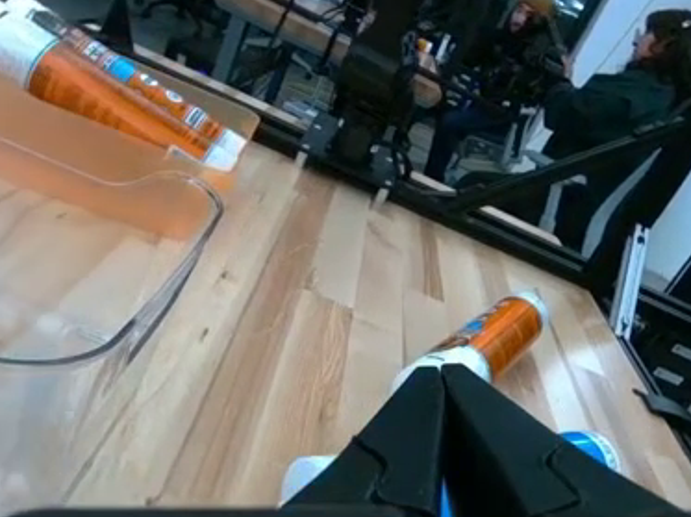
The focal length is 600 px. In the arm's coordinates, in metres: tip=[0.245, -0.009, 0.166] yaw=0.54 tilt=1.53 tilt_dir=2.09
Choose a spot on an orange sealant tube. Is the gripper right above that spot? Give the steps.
Orange sealant tube: pixel (493, 340)
Going straight down, the gripper lands: below the picture
Offset right in the picture ≈ 0.124 m
Offset up in the picture ≈ 0.307 m
Picture right, in the arm's axes = (cos(yaw), sin(yaw)) = (cos(0.54), sin(0.54)) = (0.858, 0.514)
Picture up, in the arm's axes = (-sin(yaw), cos(yaw)) = (-0.514, 0.858)
Move = offset right × picture right + offset up × picture up = 0.124 × (0.858, 0.514) + 0.307 × (-0.514, 0.858) = (-0.051, 0.327) m
New position = tip + move = (0.245, -0.009) + (-0.051, 0.327) = (0.194, 0.318) m
Distance to move = √((-0.051)² + 0.327²) = 0.331 m
Lined up (within 0.02 m)? 0.331 ≥ 0.02, so no
